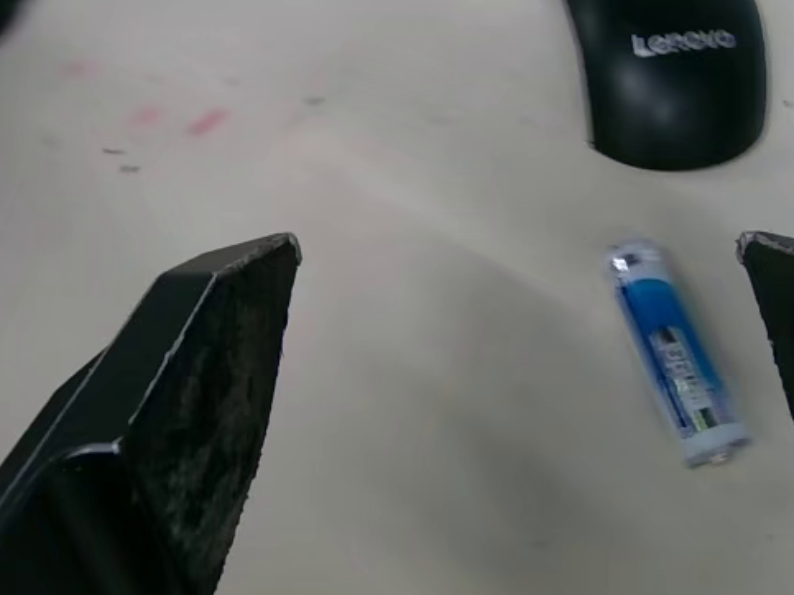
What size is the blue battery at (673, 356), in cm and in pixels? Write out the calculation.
Actual span ~ 5.3 cm
Endpoints: (621, 244), (722, 460)
Apparent span = sqrt((722 - 621)**2 + (460 - 244)**2) = 238 px
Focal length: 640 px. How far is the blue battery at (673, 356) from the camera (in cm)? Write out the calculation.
Depth = focal length * actual span / apparent span = 640 * 5.3 / 238 = 14.3 cm
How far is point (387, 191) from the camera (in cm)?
17.1
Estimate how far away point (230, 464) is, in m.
0.07
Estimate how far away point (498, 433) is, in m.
0.13
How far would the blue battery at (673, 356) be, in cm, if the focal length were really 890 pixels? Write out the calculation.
Depth = focal length * actual span / apparent span = 890 * 5.3 / 238 = 19.8 cm
